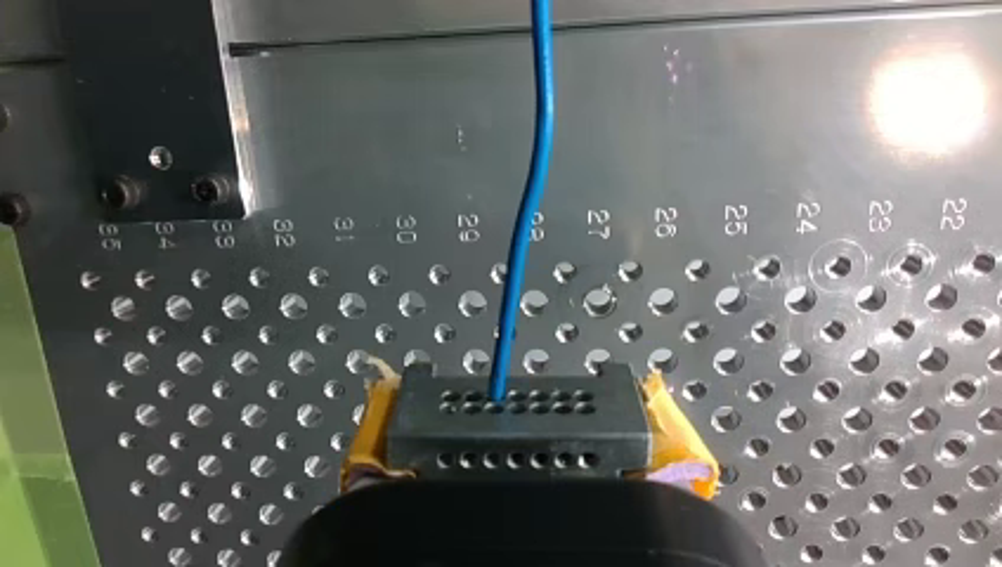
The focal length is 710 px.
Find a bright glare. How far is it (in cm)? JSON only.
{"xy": [927, 88], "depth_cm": 19.4}
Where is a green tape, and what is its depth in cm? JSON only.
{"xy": [46, 539], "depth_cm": 27.8}
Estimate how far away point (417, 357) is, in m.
0.236
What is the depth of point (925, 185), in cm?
20.2
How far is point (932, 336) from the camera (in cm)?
21.5
